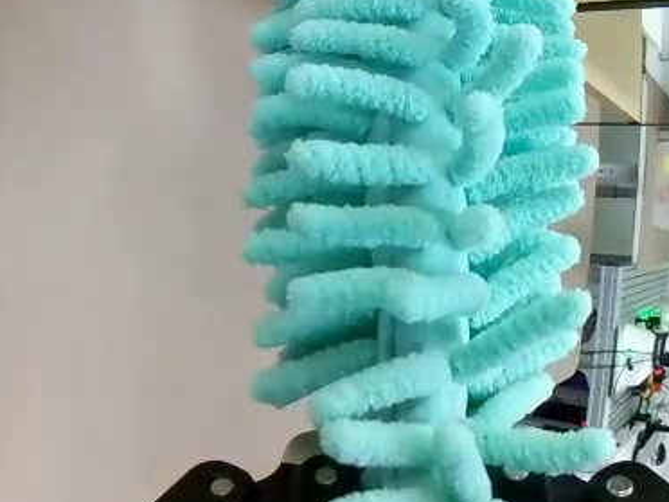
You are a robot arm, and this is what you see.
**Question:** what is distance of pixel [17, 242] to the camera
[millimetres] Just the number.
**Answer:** 317

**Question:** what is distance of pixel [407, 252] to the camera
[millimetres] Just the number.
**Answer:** 106

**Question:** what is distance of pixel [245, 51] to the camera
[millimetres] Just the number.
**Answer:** 436

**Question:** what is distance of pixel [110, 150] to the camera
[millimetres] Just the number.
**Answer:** 360

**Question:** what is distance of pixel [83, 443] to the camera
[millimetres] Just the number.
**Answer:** 353

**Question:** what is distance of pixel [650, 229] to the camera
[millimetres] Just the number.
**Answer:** 2541

